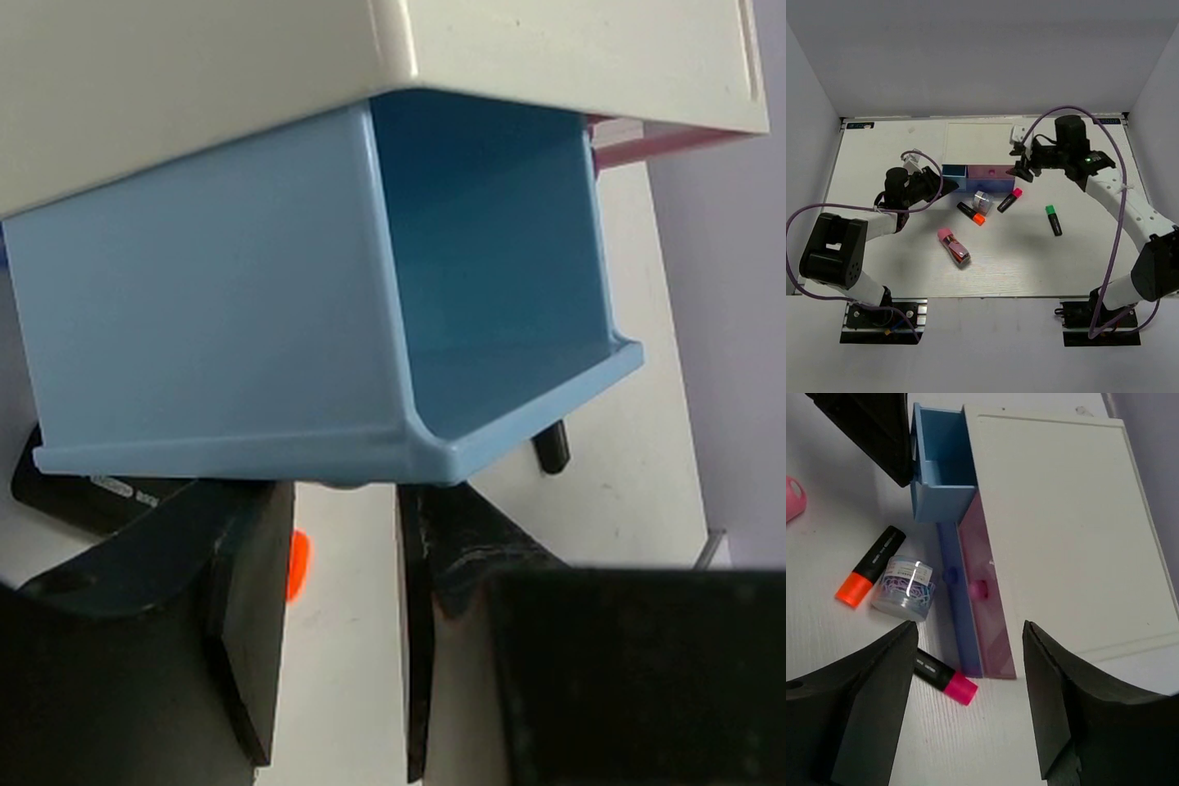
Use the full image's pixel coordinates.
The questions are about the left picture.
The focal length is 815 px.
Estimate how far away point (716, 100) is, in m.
0.182
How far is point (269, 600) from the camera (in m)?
0.106
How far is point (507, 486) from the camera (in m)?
0.438
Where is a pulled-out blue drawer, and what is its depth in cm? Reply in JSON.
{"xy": [328, 317], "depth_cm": 9.4}
